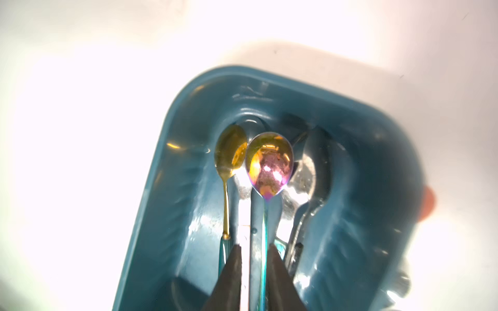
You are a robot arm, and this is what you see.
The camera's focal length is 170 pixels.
Does the storage box at <174, 188> lie on the left-hand or right-hand side of the gripper?

left

Report the rainbow spoon at <269, 162>'s offset above or below the gripper's aim line in the tool frame.

up by 2.1 centimetres

Left or right of the gripper: the rainbow spoon at <269, 162>?

right

How much farther forward along the approach axis is the rainbow spoon at <269, 162> than the fingertips?

6.1 centimetres

